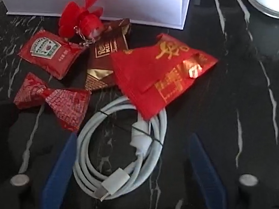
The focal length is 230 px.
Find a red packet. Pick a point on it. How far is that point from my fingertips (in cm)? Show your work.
Where the fingertips would meet: pixel (134, 137), depth: about 12.9 cm
Red packet: pixel (160, 74), depth: about 14.8 cm
Forward = object depth - fingertip depth = 14.8 - 12.9 = 1.9 cm
Right of the fingertips: about 1.7 cm
Down from the fingertips: about -3.7 cm
Distance = sqrt(forward^2 + right^2 + down^2) = sqrt(1.9^2 + 1.7^2 + (-3.7)^2) = 4.5 cm
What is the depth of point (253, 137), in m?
0.139
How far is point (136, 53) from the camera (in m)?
0.157
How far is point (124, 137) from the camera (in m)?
0.153
